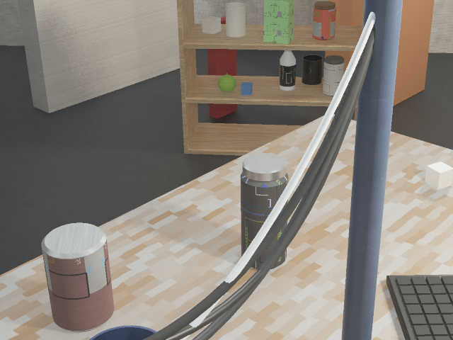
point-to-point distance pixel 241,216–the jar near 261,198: 5.1 centimetres
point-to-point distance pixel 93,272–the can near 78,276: 1.7 centimetres
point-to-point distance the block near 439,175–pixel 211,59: 193.9 centimetres
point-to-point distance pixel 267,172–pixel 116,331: 27.6 centimetres
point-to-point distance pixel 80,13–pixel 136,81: 48.2 centimetres
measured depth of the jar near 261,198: 89.8 centimetres
